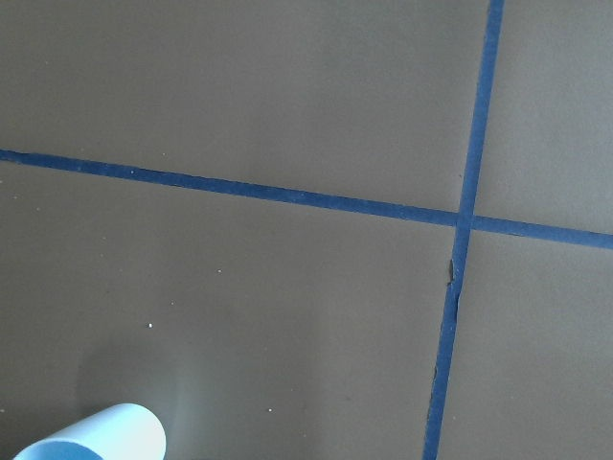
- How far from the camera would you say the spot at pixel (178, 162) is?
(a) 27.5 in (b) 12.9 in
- (b) 12.9 in
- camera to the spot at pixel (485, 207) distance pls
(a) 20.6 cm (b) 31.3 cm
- (b) 31.3 cm
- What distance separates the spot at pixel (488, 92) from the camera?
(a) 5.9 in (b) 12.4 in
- (b) 12.4 in
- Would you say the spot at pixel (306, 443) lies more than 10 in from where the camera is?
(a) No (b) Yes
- (b) Yes
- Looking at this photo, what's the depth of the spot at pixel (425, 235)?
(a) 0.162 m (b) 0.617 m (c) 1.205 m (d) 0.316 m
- (d) 0.316 m
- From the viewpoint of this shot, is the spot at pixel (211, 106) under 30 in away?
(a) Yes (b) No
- (a) Yes
